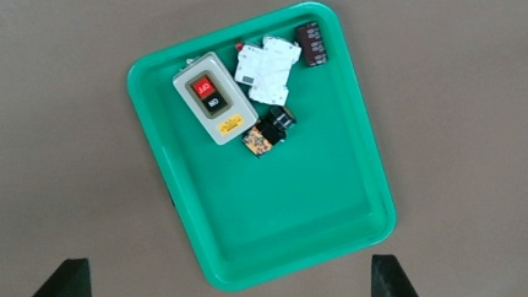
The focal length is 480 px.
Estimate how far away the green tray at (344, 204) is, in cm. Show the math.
True size ≈ 32.7 cm
Edges: (224, 29), (305, 267)
Size in pixels = √((305 - 224)² + (267 - 29)²) = 251 px
Depth = focal length × true size / size in pixels = 480 × 32.7 / 251 = 62.5 cm
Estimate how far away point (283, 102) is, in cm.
55.7
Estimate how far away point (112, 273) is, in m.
0.635
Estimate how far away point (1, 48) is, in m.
0.559
